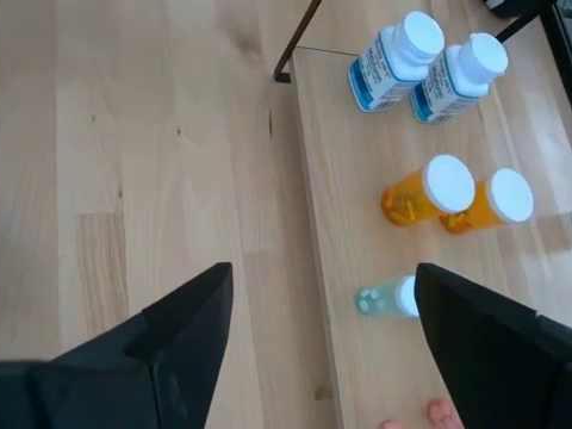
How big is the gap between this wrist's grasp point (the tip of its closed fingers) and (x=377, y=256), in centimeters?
23.0

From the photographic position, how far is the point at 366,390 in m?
0.29

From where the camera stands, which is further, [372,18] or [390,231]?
[372,18]

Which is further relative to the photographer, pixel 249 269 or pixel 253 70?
pixel 253 70

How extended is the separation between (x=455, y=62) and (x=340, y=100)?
0.10m

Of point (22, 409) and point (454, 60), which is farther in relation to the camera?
point (454, 60)

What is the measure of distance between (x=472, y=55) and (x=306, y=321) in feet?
0.87

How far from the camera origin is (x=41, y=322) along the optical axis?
27.2 cm

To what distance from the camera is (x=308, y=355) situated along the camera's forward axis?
33.1 centimetres

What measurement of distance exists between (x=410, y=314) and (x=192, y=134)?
23.6cm

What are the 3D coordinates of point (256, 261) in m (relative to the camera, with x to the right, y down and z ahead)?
(-0.025, 0.041, 0.338)

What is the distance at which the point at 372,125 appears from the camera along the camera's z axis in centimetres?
36.4

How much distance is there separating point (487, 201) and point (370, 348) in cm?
15.0

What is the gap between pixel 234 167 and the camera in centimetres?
35.3

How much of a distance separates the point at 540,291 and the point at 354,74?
332 millimetres

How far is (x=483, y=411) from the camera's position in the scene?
0.246 feet

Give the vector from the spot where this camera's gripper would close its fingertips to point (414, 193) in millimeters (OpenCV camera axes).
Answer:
(91, -34, 195)

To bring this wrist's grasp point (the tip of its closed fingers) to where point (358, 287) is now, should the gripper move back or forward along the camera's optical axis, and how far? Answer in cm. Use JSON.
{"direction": "forward", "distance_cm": 20.6}

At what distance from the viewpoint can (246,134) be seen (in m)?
0.37

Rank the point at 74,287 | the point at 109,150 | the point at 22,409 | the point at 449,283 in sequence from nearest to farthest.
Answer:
the point at 22,409 → the point at 449,283 → the point at 74,287 → the point at 109,150

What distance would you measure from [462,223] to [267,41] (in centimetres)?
26.7

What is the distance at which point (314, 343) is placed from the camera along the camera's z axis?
1.103 feet

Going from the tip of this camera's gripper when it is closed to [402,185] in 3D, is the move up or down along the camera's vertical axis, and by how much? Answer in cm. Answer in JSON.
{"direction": "up", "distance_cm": 4.2}

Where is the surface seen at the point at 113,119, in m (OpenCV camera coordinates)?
(-0.146, -0.081, 0.326)

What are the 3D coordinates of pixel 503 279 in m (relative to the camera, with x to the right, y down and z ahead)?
(0.212, 0.063, 0.375)

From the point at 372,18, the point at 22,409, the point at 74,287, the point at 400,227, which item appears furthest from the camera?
the point at 372,18

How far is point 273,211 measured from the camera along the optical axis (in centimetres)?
35.6
